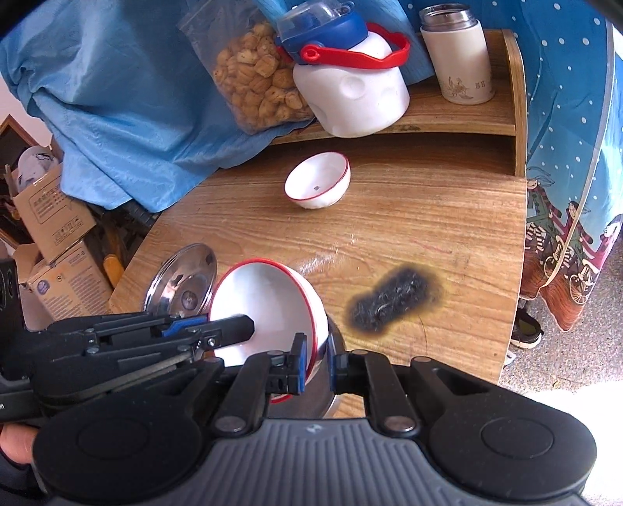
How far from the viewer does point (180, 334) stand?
151mm

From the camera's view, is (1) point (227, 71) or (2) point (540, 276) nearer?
(1) point (227, 71)

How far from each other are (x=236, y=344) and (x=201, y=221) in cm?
38.3

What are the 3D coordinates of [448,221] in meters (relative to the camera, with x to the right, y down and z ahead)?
(0.133, -0.049, 0.264)

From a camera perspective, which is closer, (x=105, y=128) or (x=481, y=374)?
(x=481, y=374)

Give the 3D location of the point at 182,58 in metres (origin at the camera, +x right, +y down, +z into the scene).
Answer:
(-0.230, -0.368, 0.357)

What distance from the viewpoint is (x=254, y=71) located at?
302 mm

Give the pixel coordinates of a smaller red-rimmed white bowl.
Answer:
[317,185]

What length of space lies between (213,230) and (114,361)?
14.73 inches

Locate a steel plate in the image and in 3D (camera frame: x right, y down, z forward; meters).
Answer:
(181, 286), at (-0.203, 0.024, 0.403)

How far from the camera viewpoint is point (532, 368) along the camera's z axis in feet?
2.213

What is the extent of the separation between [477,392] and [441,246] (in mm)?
210

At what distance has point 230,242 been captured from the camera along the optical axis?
16.35 inches

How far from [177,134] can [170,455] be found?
0.646 metres

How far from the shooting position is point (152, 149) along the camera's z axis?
52.6 centimetres

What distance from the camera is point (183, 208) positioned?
1.866 ft

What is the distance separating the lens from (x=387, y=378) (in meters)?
0.079

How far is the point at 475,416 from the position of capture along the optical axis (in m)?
0.053

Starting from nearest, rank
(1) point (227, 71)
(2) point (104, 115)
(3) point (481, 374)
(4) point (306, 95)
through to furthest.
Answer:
(3) point (481, 374), (4) point (306, 95), (1) point (227, 71), (2) point (104, 115)
